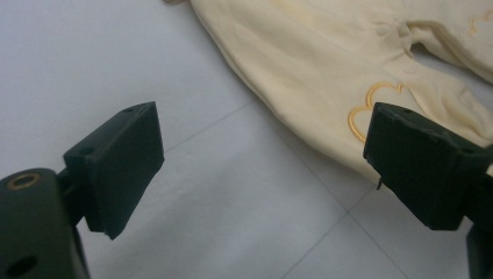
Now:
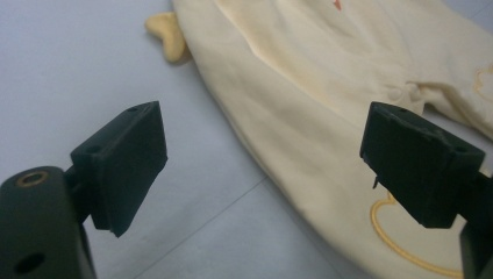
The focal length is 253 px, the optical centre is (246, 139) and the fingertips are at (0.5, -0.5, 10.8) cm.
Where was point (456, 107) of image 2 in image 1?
[446, 46]
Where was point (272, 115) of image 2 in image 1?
[258, 37]
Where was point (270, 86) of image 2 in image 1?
[257, 11]
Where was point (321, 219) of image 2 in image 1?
[299, 122]
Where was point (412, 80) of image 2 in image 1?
[401, 18]
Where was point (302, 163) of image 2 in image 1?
[285, 77]
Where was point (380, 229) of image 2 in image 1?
[356, 129]
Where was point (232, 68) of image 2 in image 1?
out of view
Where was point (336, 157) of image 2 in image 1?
[318, 72]
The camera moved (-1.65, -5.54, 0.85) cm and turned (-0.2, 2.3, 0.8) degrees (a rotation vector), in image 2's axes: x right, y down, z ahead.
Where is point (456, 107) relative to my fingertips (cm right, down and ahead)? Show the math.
Same point in image 1: (446, 46)
Lens distortion: small
Without the rotation = (446, 46) rotated by (0.2, -2.3, -0.8) degrees = (429, 45)
Parallax in y = 45 - 107 = -62 px
Pixels from centre = 45 - 139 = -94 px
Depth = (focal length * move down - pixels from centre * move ahead) / parallax = (253 * (-5.54) - (-94) * 0.85) / (-62) = (-1401.62 - (-79.9)) / (-62) = -1321.72 / (-62) = 21.3 cm
Right of the camera ~ 17.9 cm
Down from the camera ~ -2.7 cm
Offset = (right, down, depth) - fingertips = (17.9, -2.7, 21.3) - (0.5, -0.5, 10.8) = (17.4, -2.2, 10.5) cm
Between the fingers? no
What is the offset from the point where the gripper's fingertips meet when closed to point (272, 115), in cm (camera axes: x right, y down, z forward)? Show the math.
Same point in image 1: (258, 37)
Lens distortion: small
Without the rotation = (258, 37) rotated by (0.2, -2.3, -0.8) degrees = (246, 36)
Parallax in y = 36 - 115 = -79 px
Pixels from centre = 36 - 139 = -103 px
Depth = (focal length * move down - pixels from centre * move ahead) / parallax = (253 * (-5.54) - (-103) * 0.85) / (-79) = (-1401.62 - (-87.55)) / (-79) = -1314.07 / (-79) = 16.6 cm
Right of the camera = (x - centre x) * depth / focal length = (272 - 246) * 16.6 / 253 = 1.7 cm
Down from the camera = (y - centre y) * depth / focal length = (115 - 139) * 16.6 / 253 = -1.6 cm
Offset = (right, down, depth) - fingertips = (1.7, -1.6, 16.6) - (0.5, -0.5, 10.8) = (1.2, -1.1, 5.8) cm
Between the fingers? no
